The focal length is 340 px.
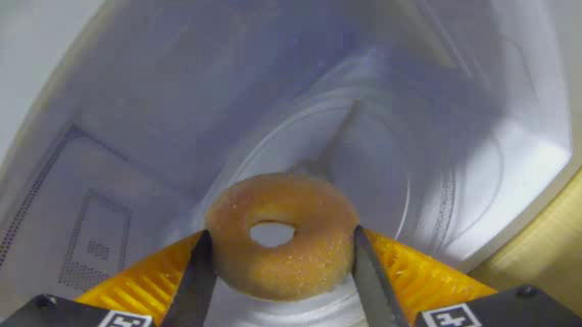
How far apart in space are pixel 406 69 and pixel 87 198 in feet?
0.981

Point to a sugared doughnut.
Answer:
[282, 236]

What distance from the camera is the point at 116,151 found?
0.931 ft

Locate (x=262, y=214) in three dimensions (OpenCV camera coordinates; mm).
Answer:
(-12, 26, 145)

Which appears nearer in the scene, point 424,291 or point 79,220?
point 424,291

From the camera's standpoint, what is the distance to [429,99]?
20.7 centimetres

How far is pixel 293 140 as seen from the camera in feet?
0.930

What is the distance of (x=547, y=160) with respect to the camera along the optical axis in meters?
0.134

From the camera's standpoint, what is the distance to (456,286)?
0.094 meters

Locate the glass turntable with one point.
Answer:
(400, 183)

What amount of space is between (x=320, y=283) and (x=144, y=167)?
242mm

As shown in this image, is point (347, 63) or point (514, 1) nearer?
point (514, 1)

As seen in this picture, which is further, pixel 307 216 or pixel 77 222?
pixel 77 222

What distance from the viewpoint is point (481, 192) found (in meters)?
0.158

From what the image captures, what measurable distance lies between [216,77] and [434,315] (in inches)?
10.82

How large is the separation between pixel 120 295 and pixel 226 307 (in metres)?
0.149

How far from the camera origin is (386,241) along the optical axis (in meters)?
0.133

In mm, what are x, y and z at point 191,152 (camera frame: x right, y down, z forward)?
(-100, -10, 320)

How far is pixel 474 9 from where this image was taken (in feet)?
0.330
